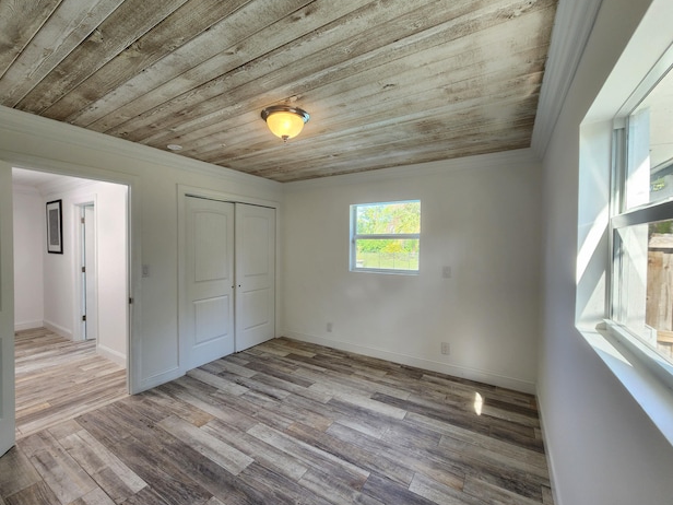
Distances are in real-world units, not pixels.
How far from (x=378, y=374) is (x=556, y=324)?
190 centimetres

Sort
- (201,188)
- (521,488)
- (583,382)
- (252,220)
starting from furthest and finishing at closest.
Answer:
(252,220), (201,188), (521,488), (583,382)

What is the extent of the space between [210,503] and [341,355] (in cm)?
226

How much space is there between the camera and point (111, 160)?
100.0 inches

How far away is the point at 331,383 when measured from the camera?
2.98 metres

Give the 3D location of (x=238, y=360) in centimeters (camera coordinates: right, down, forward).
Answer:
(-122, 134, 355)

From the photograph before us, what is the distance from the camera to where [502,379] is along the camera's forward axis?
2.90 metres

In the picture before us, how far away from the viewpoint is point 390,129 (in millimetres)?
2308

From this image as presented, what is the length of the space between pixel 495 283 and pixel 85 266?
531cm

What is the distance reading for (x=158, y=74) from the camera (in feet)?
5.21

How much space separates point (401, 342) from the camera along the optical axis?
11.3 ft

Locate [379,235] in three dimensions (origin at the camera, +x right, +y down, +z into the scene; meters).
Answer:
(0.55, -0.21, 3.67)

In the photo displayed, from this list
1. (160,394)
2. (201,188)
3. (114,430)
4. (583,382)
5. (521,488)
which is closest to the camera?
(583,382)

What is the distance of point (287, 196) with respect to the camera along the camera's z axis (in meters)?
4.37

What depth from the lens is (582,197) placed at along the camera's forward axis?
1.25m

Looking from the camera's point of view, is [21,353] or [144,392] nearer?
[144,392]

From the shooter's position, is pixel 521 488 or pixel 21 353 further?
pixel 21 353

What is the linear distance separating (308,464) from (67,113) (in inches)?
117

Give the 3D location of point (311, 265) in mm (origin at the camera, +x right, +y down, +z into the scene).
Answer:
(-359, 184, 4161)

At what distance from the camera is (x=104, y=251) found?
3544 mm

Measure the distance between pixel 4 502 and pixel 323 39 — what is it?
9.69 feet

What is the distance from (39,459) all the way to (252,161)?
292 centimetres

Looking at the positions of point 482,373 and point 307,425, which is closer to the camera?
point 307,425
